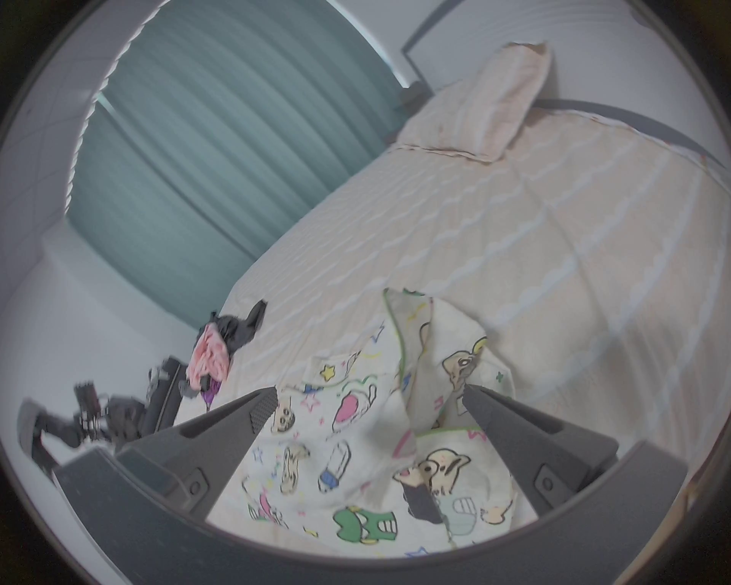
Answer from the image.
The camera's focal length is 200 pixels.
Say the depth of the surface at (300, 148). Approximately 1.151 meters
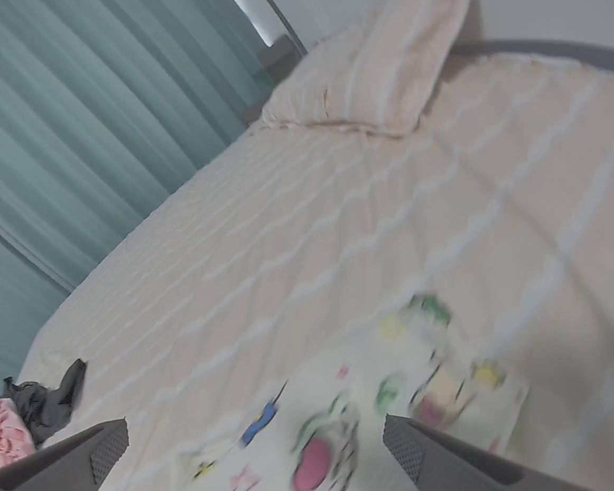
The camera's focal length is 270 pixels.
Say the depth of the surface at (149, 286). Approximately 0.495 meters
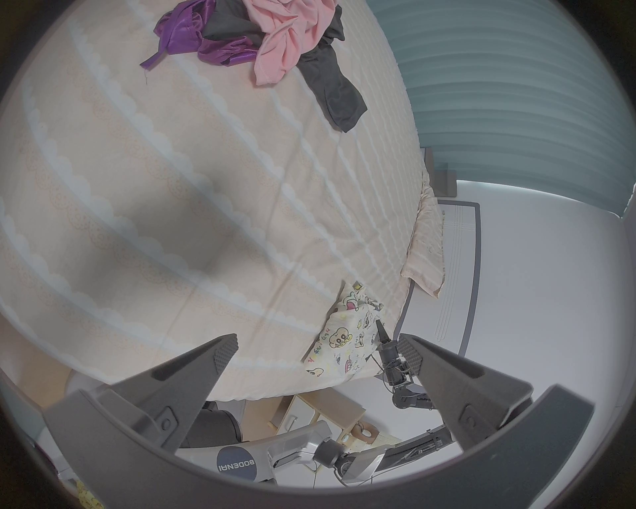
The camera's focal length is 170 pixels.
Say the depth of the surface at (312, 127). Approximately 0.232 meters
